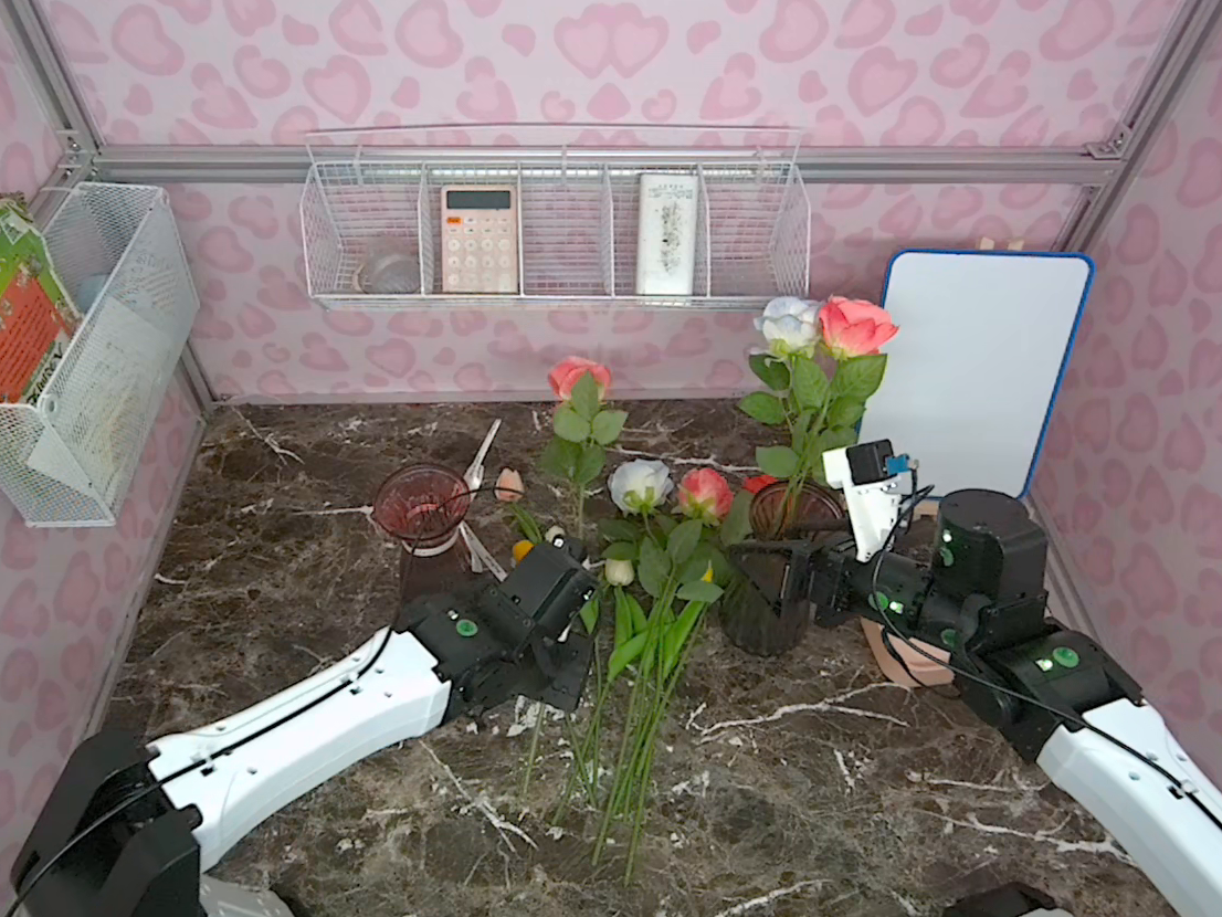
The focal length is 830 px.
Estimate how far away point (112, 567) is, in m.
1.043
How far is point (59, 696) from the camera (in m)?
0.937
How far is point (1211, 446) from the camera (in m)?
0.885
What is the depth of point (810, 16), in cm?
87.6
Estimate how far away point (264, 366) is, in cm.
122.6
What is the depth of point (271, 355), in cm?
121.0
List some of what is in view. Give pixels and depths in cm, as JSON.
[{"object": "round metal tin", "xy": [389, 274], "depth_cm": 95.0}, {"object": "white mesh side basket", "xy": [73, 452], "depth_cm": 73.7}, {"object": "white remote control", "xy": [666, 203], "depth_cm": 93.7}, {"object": "green red book", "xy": [2, 315], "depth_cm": 74.3}, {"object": "pink calculator", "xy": [478, 223], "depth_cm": 95.5}]
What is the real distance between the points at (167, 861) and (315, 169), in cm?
75.6
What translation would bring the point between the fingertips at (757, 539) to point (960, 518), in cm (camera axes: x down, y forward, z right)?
-3.0, -16.8, 10.0
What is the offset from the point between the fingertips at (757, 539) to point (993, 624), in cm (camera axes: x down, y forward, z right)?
4.3, -17.2, 12.0
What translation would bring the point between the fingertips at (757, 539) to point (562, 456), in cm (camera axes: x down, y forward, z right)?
-7.6, 18.5, -17.2
